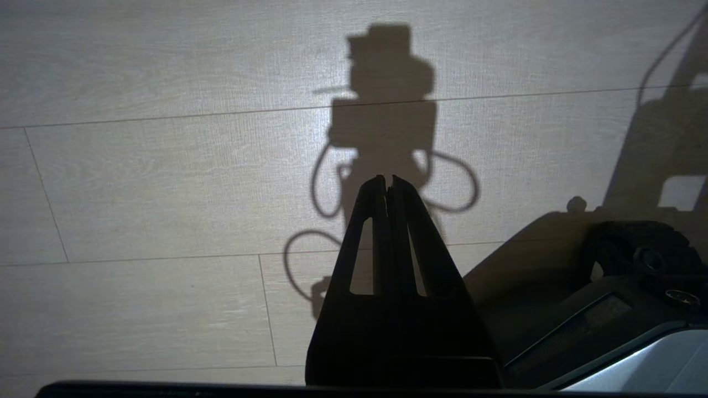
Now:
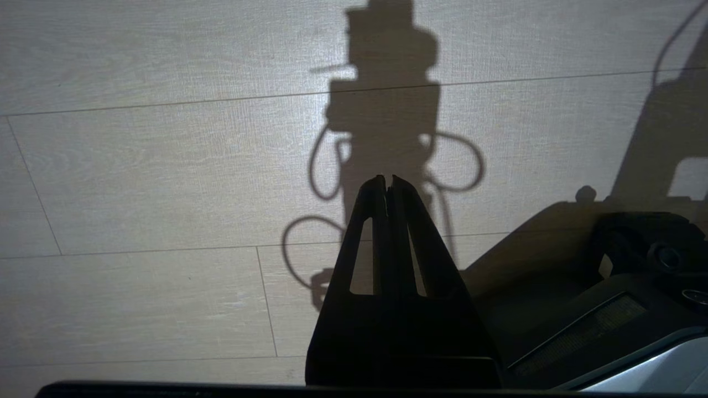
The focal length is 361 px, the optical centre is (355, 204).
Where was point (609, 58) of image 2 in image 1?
[594, 76]
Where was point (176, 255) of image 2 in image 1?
[180, 262]
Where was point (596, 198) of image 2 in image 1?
[587, 208]
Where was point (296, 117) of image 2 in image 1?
[299, 130]
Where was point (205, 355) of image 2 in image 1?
[205, 364]
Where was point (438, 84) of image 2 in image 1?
[434, 99]
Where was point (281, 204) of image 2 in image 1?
[284, 213]
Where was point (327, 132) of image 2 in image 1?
[329, 150]
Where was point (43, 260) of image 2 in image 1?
[50, 267]
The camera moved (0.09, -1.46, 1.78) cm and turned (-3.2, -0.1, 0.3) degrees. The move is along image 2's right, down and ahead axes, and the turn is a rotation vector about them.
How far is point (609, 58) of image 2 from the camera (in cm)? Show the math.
Same point in image 1: (594, 76)
Lens distortion: small
Corrected for the turn = (594, 76) rotated by (3.2, 0.1, -0.3) degrees = (599, 51)
Shift in x = 599 − 609 = -10 px
Pixels from centre = 599 − 355 = 244 px
Depth = (focal length × move right − pixels from centre × move ahead) ÷ shift = (361 × 0.09 − 244 × 1.78) ÷ (-10) = (32.49 − 434.32) ÷ (-10) = -401.83 ÷ (-10) = 40.2 cm
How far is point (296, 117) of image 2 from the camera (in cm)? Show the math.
Same point in image 1: (299, 130)
Lens distortion: small
Corrected for the turn = (299, 130) rotated by (3.2, 0.1, -0.3) degrees = (298, 109)
Shift in y = 109 − 117 = -8 px, too small to triangulate
Depth ≈ 43.9 cm
